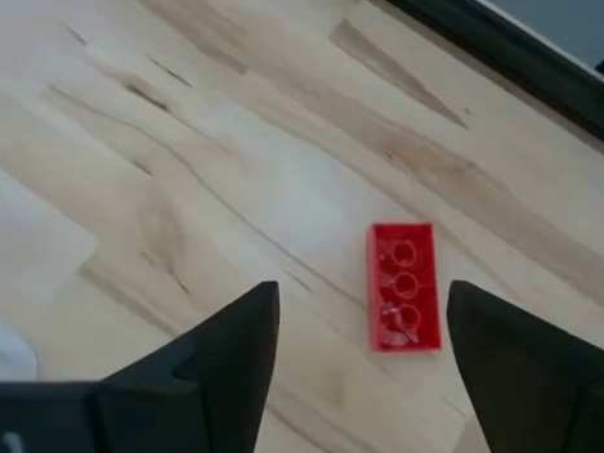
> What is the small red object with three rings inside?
An upside-down toy brick
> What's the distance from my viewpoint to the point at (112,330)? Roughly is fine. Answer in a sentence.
The range from the camera to the point at (112,330) is 220 mm.
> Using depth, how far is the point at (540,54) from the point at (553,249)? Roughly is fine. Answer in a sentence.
The point at (540,54) and the point at (553,249) are 125 mm apart.
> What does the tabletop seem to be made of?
It seems to be made of wood or a wood-look laminate.
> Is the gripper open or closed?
The gripper is open.
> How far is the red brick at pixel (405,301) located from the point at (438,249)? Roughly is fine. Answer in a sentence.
The distance from the red brick at pixel (405,301) to the point at (438,249) is 46 mm.
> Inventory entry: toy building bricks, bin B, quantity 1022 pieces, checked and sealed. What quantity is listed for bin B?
1022 pieces
